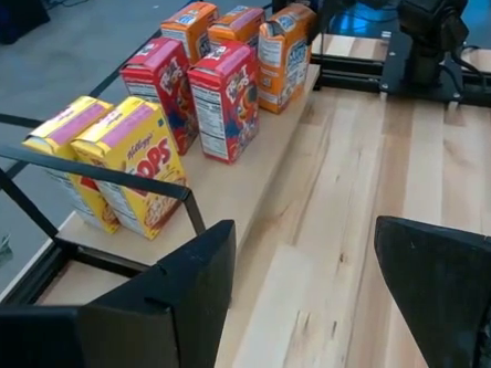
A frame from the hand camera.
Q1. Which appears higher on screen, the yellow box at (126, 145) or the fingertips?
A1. The yellow box at (126, 145).

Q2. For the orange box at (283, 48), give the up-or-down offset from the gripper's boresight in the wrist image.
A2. Up: 1.9 inches.

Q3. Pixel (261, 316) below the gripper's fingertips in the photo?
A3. Yes.

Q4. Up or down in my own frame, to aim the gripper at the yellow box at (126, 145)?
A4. Down.

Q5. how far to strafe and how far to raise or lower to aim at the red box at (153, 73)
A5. Left: 5.3 inches, up: 1.0 inches.

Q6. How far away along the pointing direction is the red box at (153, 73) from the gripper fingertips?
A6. Approximately 11.3 inches.

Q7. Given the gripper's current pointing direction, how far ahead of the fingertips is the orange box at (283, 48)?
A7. Approximately 13.4 inches.

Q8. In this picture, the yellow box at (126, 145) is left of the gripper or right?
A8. Left.

